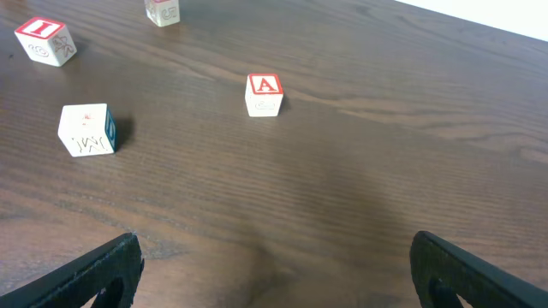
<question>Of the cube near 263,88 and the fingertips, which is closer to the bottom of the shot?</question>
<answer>the fingertips</answer>
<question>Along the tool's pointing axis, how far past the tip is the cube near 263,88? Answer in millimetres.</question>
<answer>188 mm</answer>
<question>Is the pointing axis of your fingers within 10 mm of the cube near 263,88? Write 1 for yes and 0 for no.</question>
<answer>0</answer>
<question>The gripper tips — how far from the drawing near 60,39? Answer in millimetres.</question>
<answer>297 mm</answer>
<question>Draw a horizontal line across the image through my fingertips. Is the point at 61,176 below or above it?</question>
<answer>above</answer>
